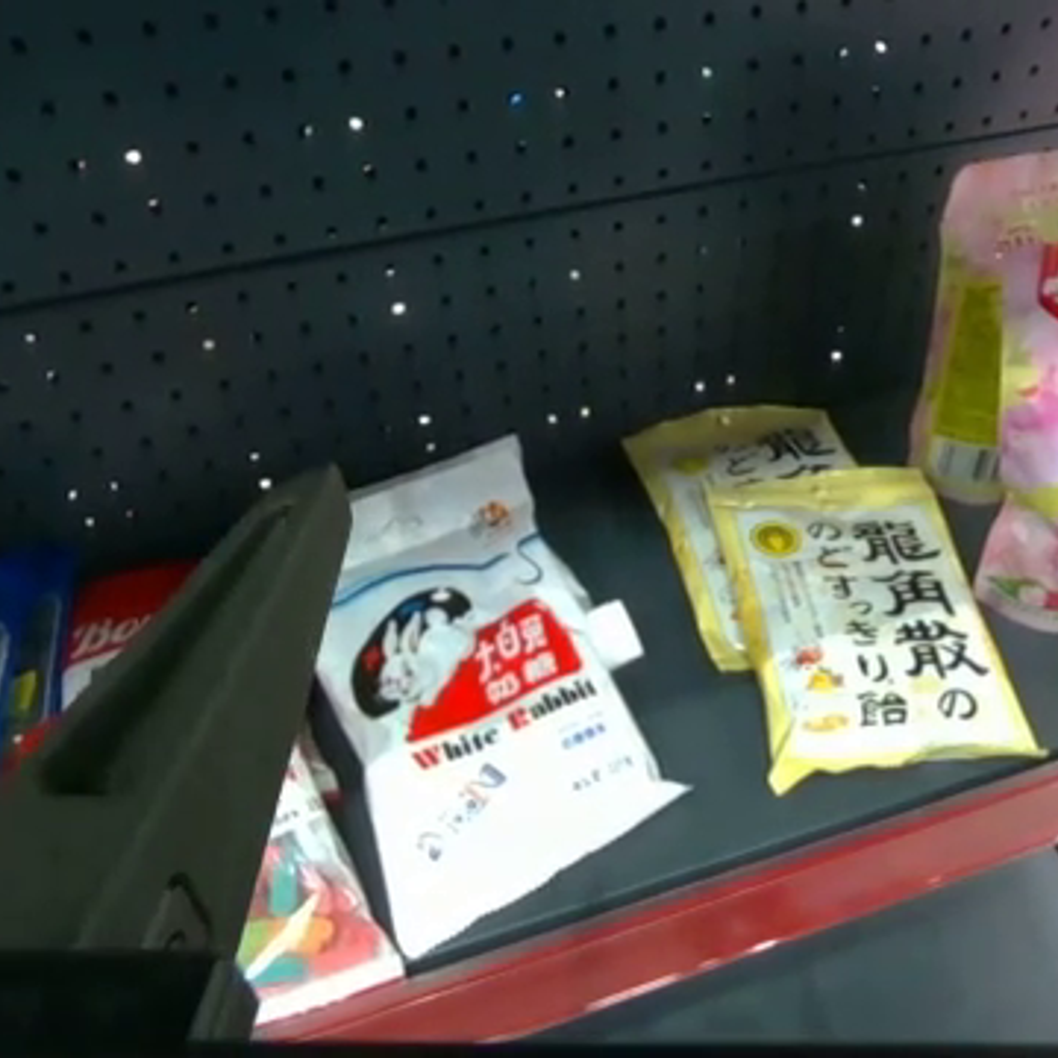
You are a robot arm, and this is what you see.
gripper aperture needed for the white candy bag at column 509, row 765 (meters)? about 0.120 meters
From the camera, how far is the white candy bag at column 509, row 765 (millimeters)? about 434 millimeters
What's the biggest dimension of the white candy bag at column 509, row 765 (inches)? about 8.5 inches
